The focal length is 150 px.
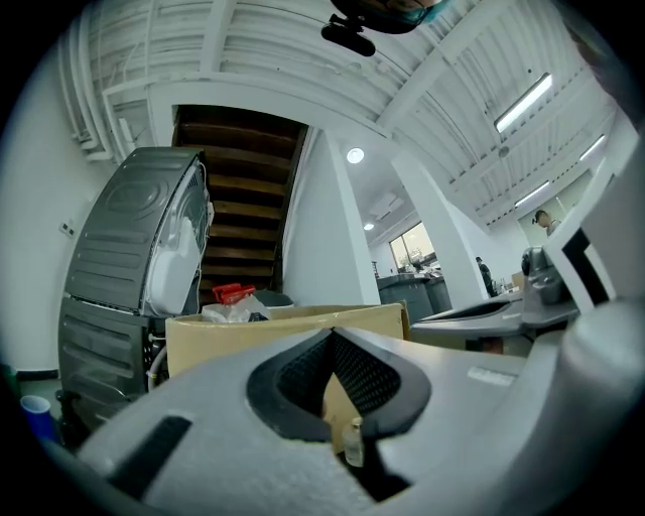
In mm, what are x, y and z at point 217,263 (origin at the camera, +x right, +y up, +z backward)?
(-1356, -109, -1671)

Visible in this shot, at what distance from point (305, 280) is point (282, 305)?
10.63 inches

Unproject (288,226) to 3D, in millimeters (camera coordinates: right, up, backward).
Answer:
(-457, 359, -1849)

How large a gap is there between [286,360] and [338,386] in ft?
0.83

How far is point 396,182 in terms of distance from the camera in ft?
15.39

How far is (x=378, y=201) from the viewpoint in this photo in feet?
17.85

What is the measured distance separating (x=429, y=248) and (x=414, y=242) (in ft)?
2.40

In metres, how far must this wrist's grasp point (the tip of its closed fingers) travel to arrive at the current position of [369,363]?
0.05

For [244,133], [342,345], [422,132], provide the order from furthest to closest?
[422,132]
[244,133]
[342,345]

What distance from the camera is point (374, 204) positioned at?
553.9cm

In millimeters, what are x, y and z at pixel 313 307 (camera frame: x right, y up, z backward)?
(-62, -291, -803)

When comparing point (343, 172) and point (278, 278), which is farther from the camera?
point (278, 278)

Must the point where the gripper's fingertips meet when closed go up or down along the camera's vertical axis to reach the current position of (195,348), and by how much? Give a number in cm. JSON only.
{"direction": "down", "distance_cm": 8.1}

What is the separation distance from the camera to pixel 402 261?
257.87 inches

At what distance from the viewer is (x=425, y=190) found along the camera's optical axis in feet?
3.64

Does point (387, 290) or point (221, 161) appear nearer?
point (387, 290)

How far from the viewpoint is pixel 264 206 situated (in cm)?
154.5

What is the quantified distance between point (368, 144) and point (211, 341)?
174.6cm

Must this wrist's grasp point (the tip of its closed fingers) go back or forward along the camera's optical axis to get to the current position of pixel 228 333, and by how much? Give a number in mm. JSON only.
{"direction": "forward", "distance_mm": 77}

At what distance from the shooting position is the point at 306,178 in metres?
1.42

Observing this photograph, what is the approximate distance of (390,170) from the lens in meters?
4.28

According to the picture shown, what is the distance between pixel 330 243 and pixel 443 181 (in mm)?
2565

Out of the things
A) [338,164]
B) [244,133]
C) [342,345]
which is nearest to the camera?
[342,345]

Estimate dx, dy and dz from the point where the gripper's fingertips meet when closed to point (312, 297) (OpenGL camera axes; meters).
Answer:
(-0.096, -0.250, -0.937)

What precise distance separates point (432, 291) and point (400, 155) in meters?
1.40

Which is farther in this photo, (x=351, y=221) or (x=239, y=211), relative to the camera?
(x=239, y=211)

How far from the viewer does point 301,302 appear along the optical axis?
1271mm
